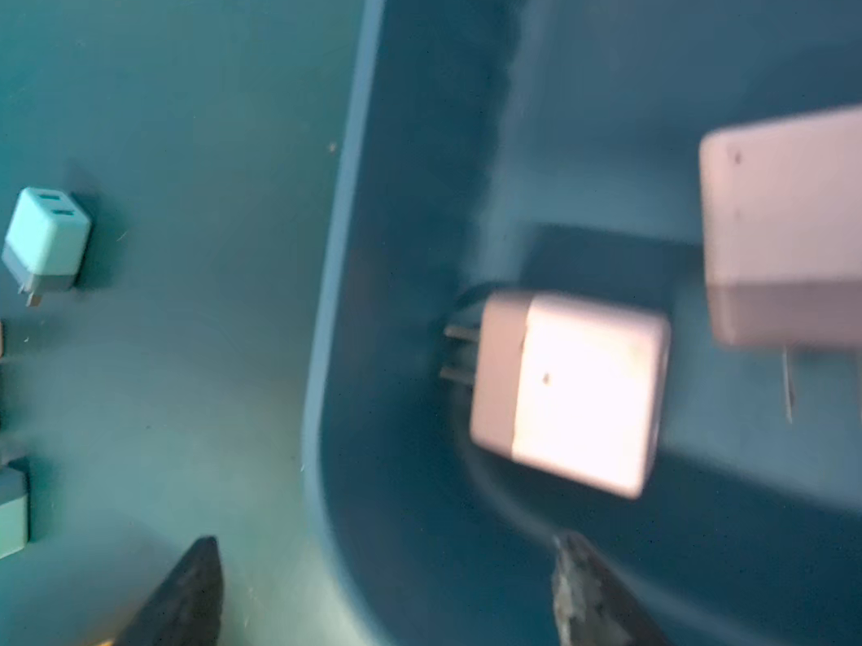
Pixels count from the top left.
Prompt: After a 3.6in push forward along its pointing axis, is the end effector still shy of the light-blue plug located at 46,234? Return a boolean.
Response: True

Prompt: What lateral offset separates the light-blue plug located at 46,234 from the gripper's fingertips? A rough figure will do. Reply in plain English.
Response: It comes to 7in to the left.

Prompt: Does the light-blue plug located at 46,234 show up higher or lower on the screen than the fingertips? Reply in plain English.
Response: The light-blue plug located at 46,234 is higher in the shot.

